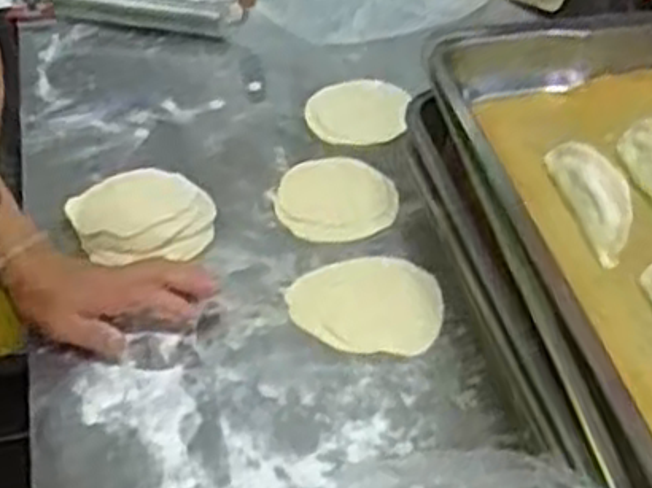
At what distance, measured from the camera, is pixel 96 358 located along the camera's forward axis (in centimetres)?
81.6

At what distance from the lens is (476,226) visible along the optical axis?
87.0cm

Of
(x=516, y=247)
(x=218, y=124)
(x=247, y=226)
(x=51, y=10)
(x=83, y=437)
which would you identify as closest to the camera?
(x=83, y=437)

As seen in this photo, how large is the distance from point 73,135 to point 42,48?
0.182 m

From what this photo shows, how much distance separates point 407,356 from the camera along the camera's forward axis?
818 millimetres

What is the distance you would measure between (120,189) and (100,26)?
0.328 meters

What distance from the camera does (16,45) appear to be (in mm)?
1214

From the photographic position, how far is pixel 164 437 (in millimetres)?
765

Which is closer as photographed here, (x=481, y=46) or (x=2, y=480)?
(x=481, y=46)

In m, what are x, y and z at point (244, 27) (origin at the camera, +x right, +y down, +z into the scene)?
(-0.087, -0.231, 1.168)

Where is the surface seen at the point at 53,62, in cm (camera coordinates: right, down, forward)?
(-28.7, -19.1, 115.5)

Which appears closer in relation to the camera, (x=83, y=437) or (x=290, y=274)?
(x=83, y=437)

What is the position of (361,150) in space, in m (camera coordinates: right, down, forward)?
(0.034, -0.088, 1.029)

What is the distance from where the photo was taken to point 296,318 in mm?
848

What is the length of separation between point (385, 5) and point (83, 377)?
1.944ft

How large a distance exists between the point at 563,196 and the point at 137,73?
515 mm

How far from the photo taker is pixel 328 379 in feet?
2.627

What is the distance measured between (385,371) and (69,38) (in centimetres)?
59.2

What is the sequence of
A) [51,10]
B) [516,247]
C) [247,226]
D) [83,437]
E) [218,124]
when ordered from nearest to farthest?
[83,437], [516,247], [247,226], [218,124], [51,10]

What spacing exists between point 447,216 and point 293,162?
0.199 metres

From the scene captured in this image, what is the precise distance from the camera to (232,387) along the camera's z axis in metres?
0.802

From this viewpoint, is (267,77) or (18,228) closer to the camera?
(18,228)

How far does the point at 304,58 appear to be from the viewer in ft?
3.728
